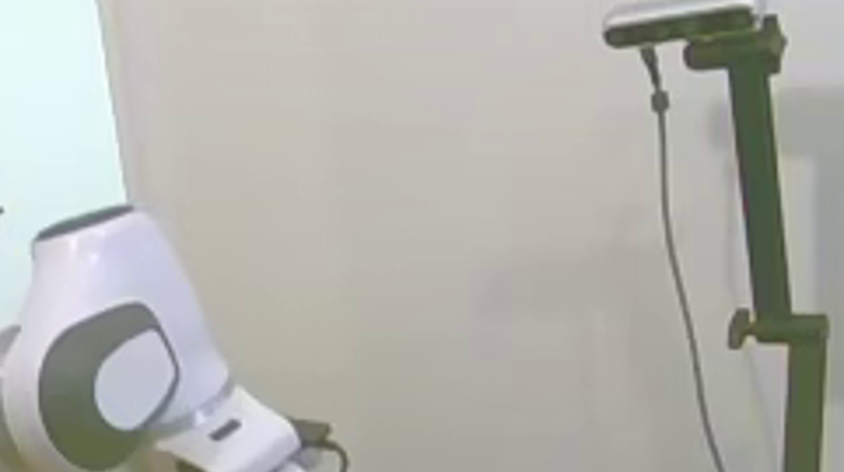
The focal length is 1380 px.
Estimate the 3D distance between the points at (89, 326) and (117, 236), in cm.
7.0
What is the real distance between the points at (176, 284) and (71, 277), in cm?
7.4
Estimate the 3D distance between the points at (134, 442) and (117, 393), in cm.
3.2
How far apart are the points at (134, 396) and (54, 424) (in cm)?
5.2
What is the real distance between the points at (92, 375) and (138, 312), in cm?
5.8
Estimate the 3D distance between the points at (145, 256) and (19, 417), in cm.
13.1
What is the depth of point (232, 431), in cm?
83.3
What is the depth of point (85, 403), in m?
0.744
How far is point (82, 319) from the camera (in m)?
0.762
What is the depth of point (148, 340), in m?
0.781
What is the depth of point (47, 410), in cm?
73.9
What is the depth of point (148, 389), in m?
0.779
